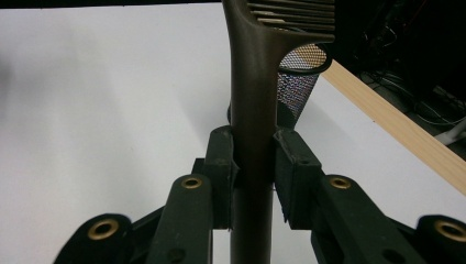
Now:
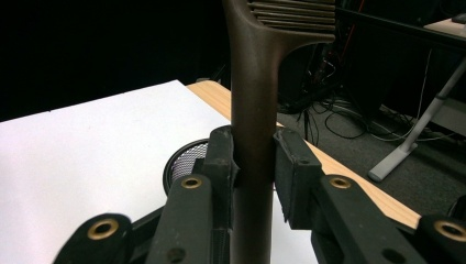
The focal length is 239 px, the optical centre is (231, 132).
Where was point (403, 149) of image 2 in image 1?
[450, 135]
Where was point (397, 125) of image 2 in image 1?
[449, 111]
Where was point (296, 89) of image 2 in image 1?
[346, 53]
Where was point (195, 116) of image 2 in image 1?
hidden
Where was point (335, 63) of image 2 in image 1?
[398, 31]
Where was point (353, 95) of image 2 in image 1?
[408, 70]
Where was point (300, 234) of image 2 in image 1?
[338, 135]
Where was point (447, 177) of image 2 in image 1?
out of view
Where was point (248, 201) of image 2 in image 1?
on the gripper
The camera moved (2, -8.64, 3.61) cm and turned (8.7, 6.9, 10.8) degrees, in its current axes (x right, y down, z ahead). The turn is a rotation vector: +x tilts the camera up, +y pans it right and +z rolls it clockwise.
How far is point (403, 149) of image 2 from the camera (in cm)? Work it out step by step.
Same point in image 1: (450, 135)
Lens distortion: small
With the camera's turn undone = (450, 135) rotated by (-8.7, -6.9, -10.8) degrees = (403, 134)
Disparity in y = 134 - 149 = -15 px
Pixels from centre = 134 - 132 = 2 px
Depth = (focal length × move down - pixels from centre × move ahead) / disparity = (239 × (-8.64) - 2 × 3.61) / (-15) = (-2064.96 - 7.22) / (-15) = -2072.18 / (-15) = 138.1 cm
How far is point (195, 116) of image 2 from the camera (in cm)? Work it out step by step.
Same point in image 1: hidden, so can't triangulate
Depth ≈ 43.7 cm
